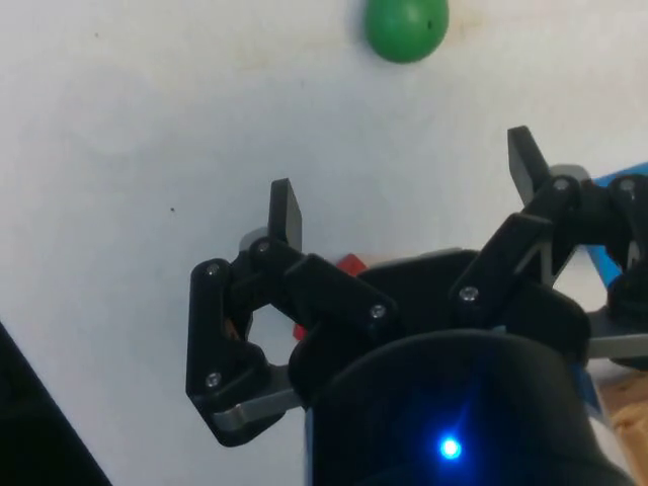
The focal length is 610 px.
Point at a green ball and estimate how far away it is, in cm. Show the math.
Pixel: (405, 26)
Opposite edges: (363, 31), (447, 31)
Size in pixels = 447 − 363 = 84 px
True size ≈ 4.0 cm
Depth = focal length × true size / size in pixels = 610 × 4.0 / 84 = 29.0 cm
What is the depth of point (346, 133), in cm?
36.8
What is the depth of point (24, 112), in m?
0.378
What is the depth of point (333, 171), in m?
0.383
